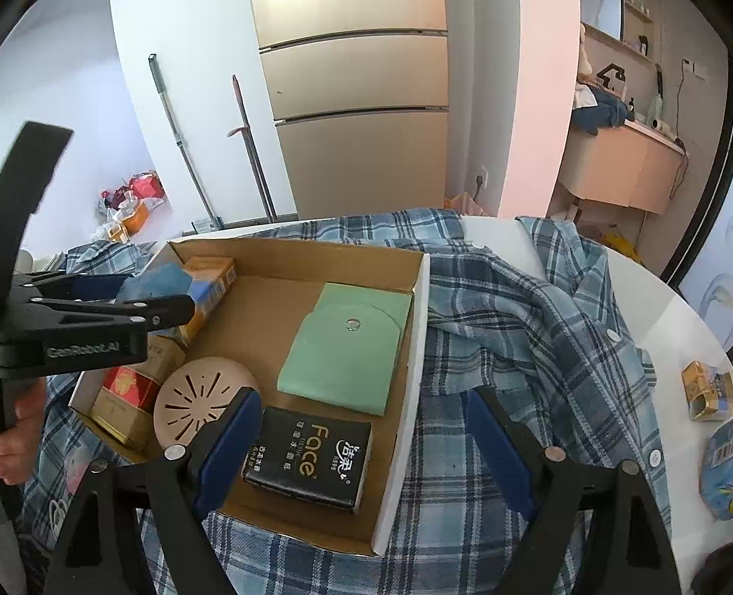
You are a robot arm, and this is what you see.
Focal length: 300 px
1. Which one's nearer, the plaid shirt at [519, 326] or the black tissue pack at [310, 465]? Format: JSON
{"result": "black tissue pack"}
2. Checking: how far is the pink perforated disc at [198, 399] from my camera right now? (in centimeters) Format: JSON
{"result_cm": 16.5}
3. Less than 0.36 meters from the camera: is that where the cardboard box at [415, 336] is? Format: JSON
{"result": true}
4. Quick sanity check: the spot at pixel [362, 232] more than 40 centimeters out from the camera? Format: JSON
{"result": false}
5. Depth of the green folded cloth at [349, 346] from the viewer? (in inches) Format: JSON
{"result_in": 7.7}
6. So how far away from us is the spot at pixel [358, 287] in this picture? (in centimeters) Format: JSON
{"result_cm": 23.4}
